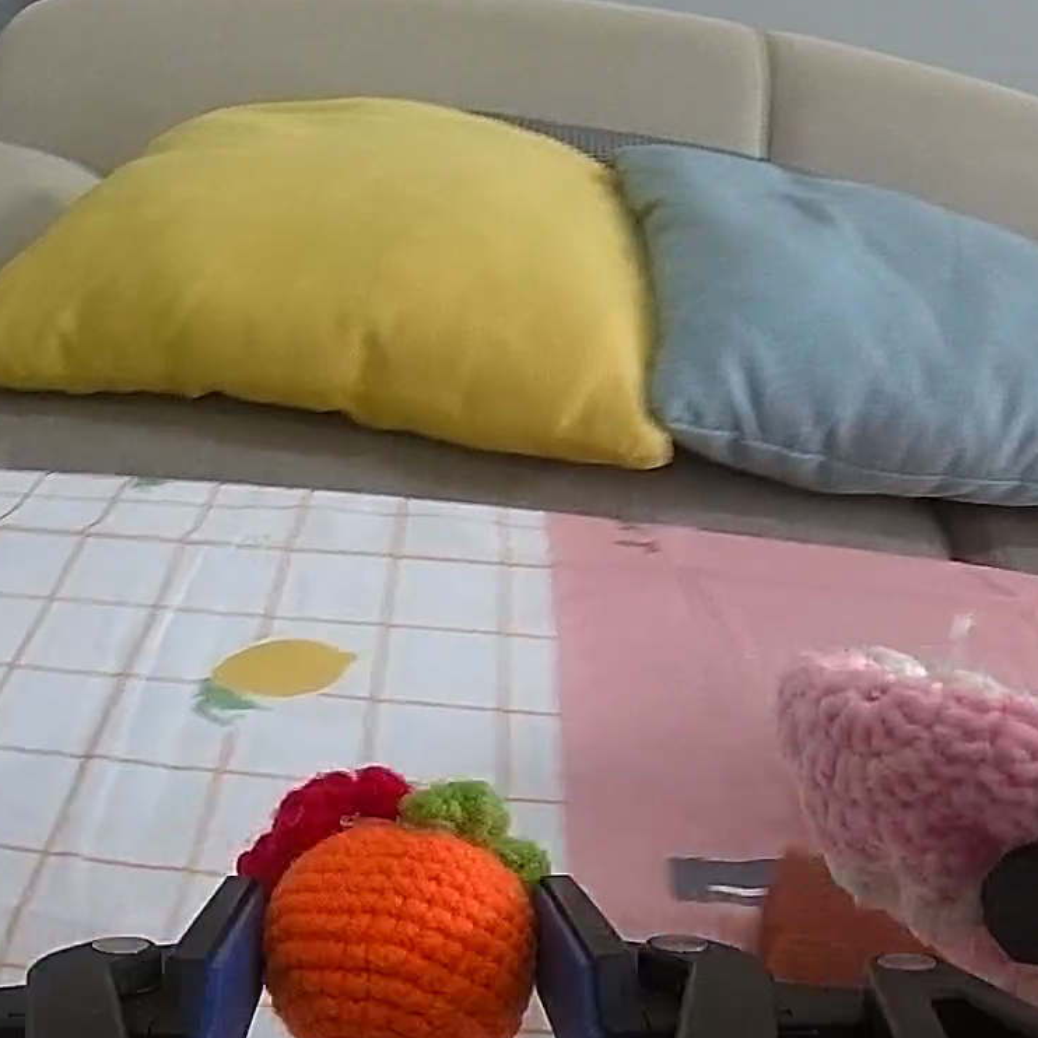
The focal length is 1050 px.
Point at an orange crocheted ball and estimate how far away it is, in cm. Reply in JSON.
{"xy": [402, 947], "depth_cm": 12.7}
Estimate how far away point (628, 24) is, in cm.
107.3
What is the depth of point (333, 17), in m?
1.09
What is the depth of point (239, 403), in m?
0.61
